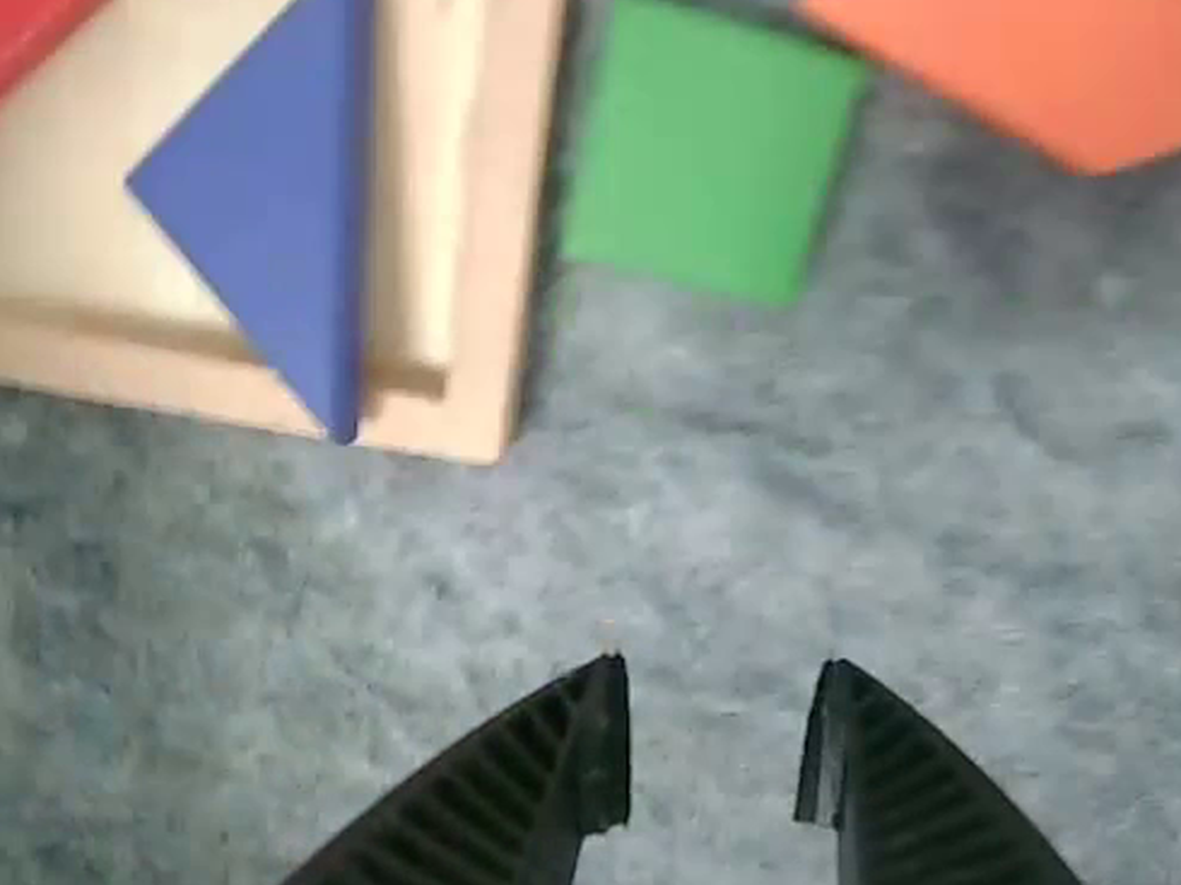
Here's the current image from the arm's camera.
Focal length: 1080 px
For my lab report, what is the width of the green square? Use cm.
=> 3.5
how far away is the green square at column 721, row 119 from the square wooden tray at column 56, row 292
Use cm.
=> 10.9
